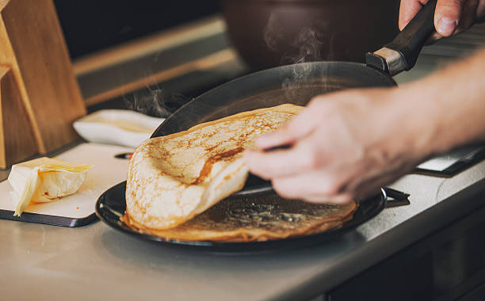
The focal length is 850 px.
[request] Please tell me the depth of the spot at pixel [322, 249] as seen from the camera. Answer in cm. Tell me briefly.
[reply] Somewhere near 78.9 centimeters.
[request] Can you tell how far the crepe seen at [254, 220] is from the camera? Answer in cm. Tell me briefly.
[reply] 79.1 centimeters, roughly.
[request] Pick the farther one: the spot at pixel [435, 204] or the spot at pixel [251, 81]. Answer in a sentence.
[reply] The spot at pixel [251, 81] is farther.
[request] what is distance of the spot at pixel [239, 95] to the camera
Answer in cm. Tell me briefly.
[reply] Estimated at 98.7 centimeters.
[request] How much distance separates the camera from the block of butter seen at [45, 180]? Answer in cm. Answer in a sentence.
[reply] I'd say 91.2 centimeters.
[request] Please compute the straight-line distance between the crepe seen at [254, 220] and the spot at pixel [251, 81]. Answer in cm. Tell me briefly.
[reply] Close to 24.9 centimeters.
